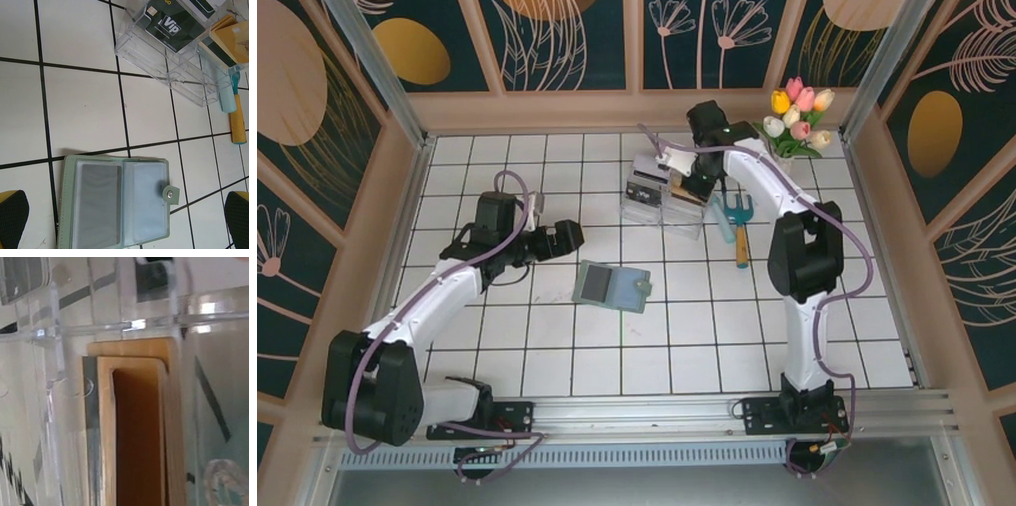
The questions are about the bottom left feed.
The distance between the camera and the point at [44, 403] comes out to 7.3 inches.
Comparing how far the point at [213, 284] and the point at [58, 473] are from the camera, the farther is the point at [58, 473].
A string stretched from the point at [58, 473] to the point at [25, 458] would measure 0.6 inches.
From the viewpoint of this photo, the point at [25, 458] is 7.3 inches away.
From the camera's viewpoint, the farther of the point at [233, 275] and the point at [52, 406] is the point at [52, 406].
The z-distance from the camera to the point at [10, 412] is 7.2 inches.
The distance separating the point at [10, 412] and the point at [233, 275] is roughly 4.7 inches.
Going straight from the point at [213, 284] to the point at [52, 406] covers 4.1 inches.
